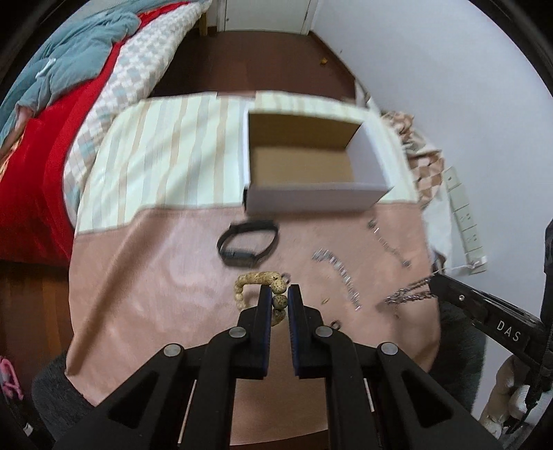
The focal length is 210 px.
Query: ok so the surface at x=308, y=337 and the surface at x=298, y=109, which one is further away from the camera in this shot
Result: The surface at x=298, y=109
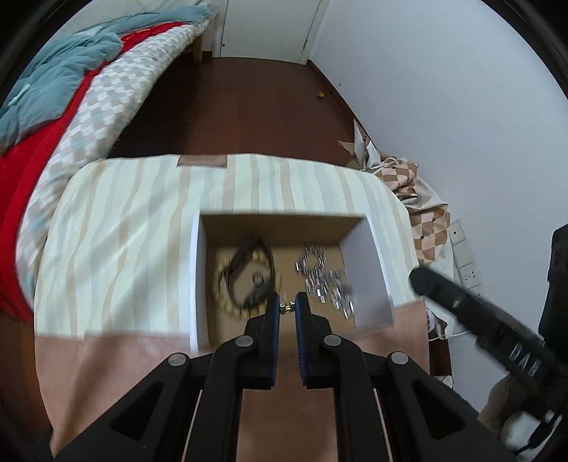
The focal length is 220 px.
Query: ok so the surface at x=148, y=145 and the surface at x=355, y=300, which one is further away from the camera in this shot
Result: The surface at x=148, y=145
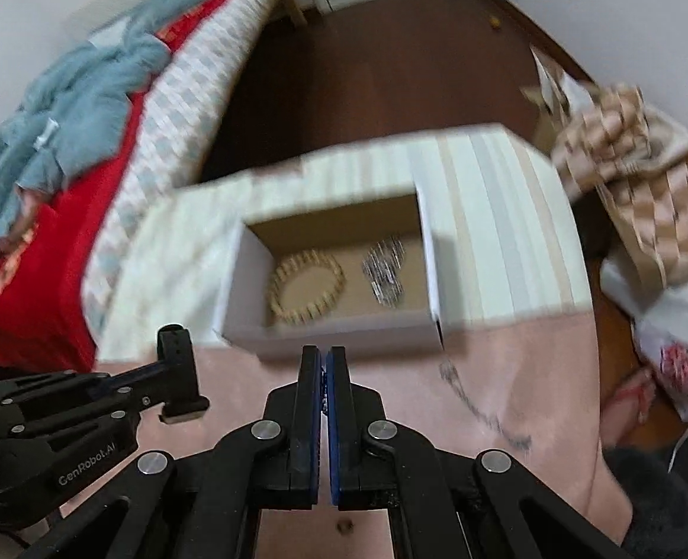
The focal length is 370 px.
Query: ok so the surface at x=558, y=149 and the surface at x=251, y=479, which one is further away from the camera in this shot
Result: The surface at x=558, y=149
